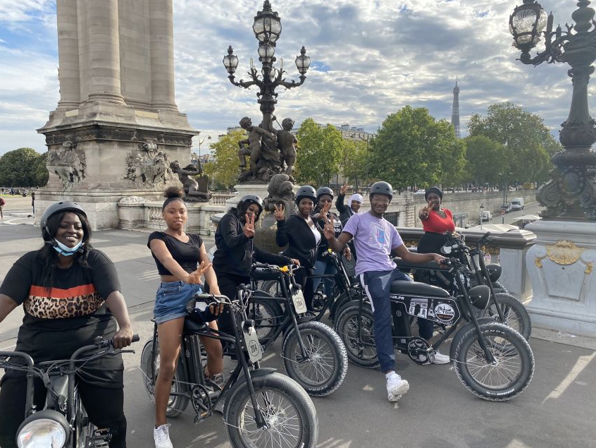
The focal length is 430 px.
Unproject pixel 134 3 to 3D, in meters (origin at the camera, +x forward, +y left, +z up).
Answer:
(21.20, 8.00, 10.74)

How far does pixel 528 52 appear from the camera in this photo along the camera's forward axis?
627 cm

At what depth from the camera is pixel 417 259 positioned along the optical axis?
4362 millimetres

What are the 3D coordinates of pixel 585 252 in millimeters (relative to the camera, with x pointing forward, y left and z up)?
(5348, -3554, -357)

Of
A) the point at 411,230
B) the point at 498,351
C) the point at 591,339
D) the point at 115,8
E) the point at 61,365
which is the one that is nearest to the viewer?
the point at 61,365

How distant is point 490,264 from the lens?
4.93 metres

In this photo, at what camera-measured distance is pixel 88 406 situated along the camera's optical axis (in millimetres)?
2557

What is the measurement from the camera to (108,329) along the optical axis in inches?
108

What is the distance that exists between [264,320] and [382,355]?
1.36 metres

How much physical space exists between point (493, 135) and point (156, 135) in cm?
6731

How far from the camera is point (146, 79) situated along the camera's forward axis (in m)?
22.1

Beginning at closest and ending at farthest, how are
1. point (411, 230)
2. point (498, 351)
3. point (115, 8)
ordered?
point (498, 351) < point (411, 230) < point (115, 8)

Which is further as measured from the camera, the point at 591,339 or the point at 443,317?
the point at 591,339

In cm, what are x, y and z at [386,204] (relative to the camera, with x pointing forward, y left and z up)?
(425, -87, 19)

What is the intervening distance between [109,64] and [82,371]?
1986 cm

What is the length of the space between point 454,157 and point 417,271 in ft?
186

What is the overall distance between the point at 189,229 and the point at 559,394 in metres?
13.9

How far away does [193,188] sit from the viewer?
1758cm

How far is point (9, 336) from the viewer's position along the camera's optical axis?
5.73m

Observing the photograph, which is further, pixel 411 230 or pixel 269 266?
pixel 411 230

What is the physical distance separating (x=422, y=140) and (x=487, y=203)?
75.7ft

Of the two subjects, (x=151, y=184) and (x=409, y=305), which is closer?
(x=409, y=305)

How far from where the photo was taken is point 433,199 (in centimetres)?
541
